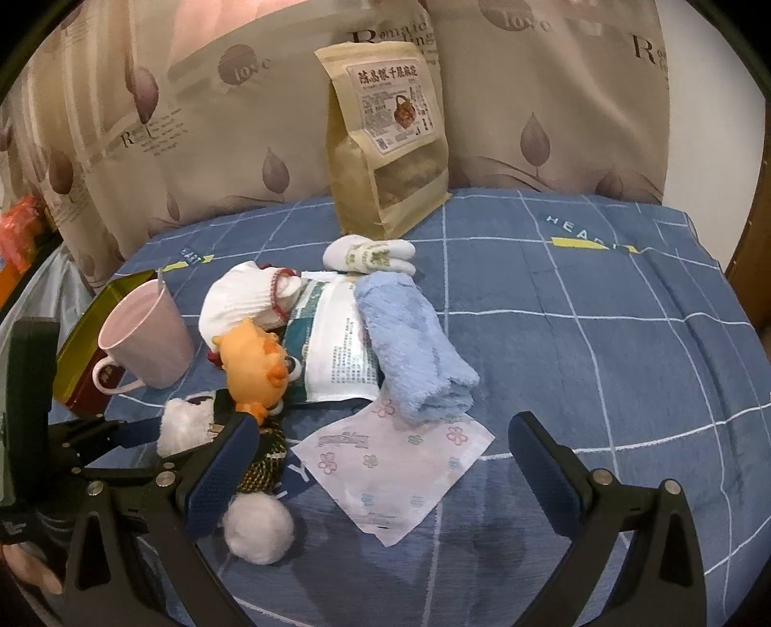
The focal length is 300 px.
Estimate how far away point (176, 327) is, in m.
0.238
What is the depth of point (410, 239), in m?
0.343
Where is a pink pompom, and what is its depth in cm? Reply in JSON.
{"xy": [257, 530], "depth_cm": 11.9}
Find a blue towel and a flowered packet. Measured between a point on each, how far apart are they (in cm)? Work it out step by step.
Blue towel: at (414, 347), depth ≈ 16.7 cm
Flowered packet: at (390, 468), depth ≈ 15.3 cm
Difference across the image ≈ 6.8 cm
Depth difference = 16.7 − 15.3 = 1.4 cm
Total distance = √(difference across the image² + depth difference²) = √(6.8² + 1.4²) = 6.9 cm
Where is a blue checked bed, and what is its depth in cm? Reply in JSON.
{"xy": [578, 337], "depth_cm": 21.1}
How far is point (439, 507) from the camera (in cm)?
14.5
